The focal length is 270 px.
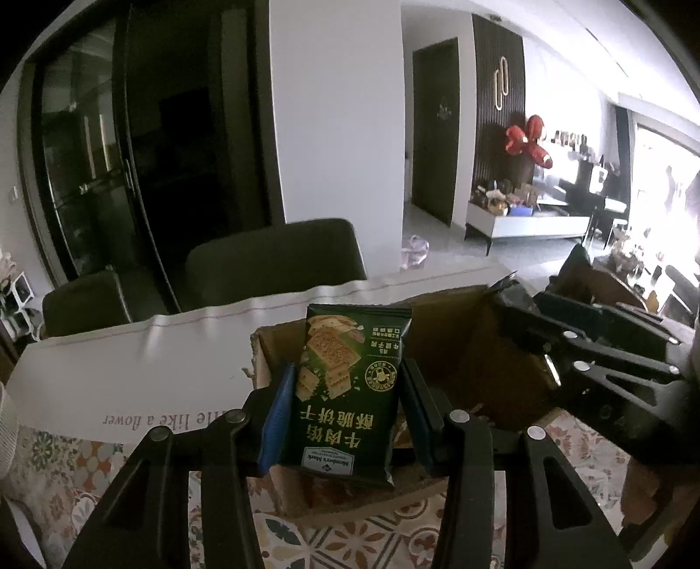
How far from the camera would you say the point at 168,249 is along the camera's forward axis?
47.70 inches

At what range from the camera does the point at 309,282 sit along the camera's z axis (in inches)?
21.28

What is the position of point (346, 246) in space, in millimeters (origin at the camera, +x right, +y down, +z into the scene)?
(-1, -105, 546)

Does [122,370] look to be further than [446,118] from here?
No

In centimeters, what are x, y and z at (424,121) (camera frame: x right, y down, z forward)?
(91.1, -206.7, 256.6)

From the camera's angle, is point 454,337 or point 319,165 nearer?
point 454,337

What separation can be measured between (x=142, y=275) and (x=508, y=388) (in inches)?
65.36

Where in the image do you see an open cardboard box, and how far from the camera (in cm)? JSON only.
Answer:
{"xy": [451, 346], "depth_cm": 28.2}

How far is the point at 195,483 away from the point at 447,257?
7.382ft

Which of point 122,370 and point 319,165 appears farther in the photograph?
point 319,165

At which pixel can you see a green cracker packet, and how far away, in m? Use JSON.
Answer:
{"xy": [350, 390], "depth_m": 0.104}

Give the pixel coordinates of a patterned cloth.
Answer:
[394,539]

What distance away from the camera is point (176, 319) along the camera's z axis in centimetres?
45.7

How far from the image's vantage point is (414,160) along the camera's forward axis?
301.4 cm

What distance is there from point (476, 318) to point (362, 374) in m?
0.207

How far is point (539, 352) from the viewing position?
0.102 metres

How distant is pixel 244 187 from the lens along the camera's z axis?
1.188 meters

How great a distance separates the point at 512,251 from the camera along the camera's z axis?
218.1 centimetres

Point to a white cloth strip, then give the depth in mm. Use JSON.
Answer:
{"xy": [145, 377], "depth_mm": 338}

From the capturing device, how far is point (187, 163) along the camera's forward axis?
1.038 m

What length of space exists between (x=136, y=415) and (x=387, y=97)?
4.466 ft
